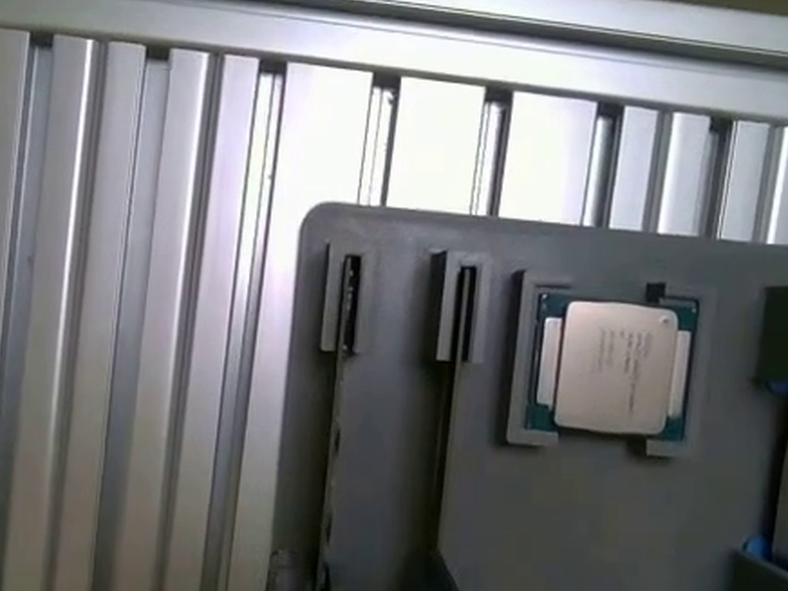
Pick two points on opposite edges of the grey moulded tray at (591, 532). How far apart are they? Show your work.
Physical span ≈ 17.3 cm
Edges: (283, 439), (773, 485)
Span in pixels = √((773 − 283)² + (485 − 439)²) = 492 px
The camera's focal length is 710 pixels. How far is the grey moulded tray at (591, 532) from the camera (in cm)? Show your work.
Distance from the camera = focal length × physical span / span in pixels = 710 × 17.3 / 492 = 25.0 cm
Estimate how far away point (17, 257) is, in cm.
25.1
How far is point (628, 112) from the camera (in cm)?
25.0
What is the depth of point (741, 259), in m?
0.24
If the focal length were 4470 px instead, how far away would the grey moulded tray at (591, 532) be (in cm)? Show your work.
Distance from the camera = focal length × physical span / span in pixels = 4470 × 17.3 / 492 = 157.2 cm
